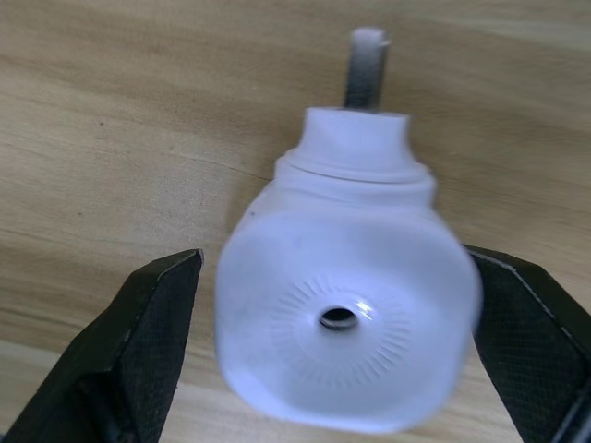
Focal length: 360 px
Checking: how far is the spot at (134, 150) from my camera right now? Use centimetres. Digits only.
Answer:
11.0
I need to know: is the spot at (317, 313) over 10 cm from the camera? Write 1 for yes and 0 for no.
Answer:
0
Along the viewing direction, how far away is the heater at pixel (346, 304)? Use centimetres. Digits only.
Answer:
7.9
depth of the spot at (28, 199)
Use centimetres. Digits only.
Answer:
11.9
